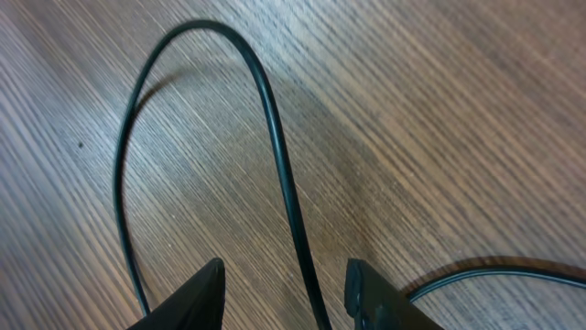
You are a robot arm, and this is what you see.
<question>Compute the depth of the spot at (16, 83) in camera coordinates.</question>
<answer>Approx. 0.170 m</answer>
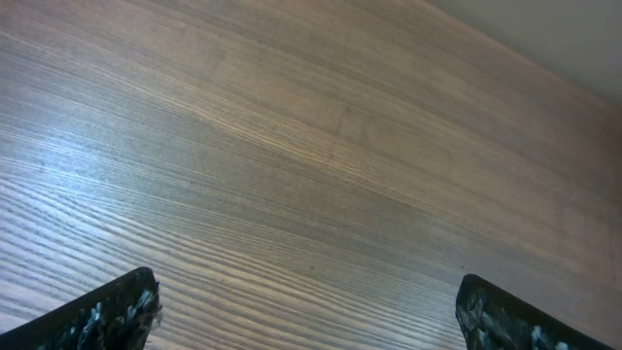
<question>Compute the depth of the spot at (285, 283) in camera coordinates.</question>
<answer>Approx. 0.315 m</answer>
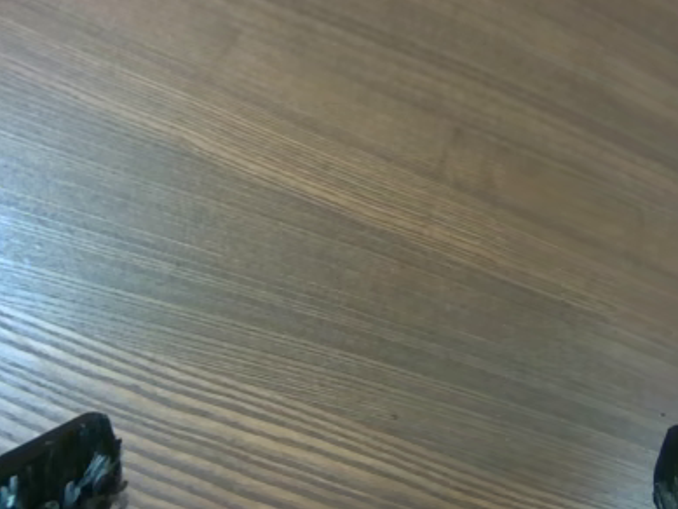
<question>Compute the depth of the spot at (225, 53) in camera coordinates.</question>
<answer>Approx. 0.382 m</answer>
